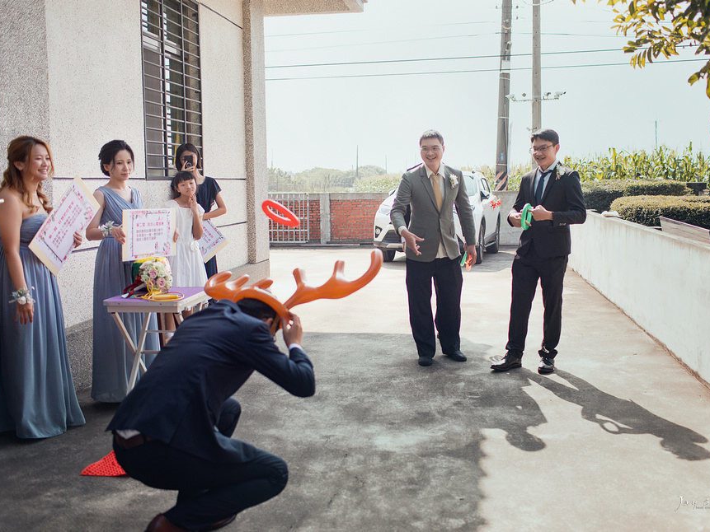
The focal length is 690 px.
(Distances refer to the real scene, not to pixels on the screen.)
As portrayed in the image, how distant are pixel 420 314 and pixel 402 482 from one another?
2.73 meters

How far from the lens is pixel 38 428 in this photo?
467 centimetres

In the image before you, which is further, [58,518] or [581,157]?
[581,157]

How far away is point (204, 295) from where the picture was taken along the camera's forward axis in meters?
5.01

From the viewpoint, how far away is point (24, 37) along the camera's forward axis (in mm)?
4901

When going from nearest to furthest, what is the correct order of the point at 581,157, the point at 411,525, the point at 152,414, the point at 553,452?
the point at 152,414 < the point at 411,525 < the point at 553,452 < the point at 581,157

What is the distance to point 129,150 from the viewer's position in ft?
17.4

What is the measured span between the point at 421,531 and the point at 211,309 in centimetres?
150

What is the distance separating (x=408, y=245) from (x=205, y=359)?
378 cm

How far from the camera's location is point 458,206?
6.61m

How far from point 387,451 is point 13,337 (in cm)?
257

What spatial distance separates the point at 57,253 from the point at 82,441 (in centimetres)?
128

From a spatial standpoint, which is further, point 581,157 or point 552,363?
point 581,157

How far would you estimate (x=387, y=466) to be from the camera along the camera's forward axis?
413 centimetres

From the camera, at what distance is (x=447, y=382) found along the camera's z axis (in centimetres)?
585

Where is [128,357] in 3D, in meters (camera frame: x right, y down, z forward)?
(-1.77, 0.72, 5.39)

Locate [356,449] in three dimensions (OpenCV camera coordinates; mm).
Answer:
(11, 1177, 4407)

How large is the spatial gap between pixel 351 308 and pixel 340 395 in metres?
3.96

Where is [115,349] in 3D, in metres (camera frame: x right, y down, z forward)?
(-1.84, 0.64, 5.30)

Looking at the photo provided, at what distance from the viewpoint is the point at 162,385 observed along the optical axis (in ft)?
8.79

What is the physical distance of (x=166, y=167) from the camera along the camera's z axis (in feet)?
25.0

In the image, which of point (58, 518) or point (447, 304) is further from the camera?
point (447, 304)

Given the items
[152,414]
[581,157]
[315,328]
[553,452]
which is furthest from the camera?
[581,157]
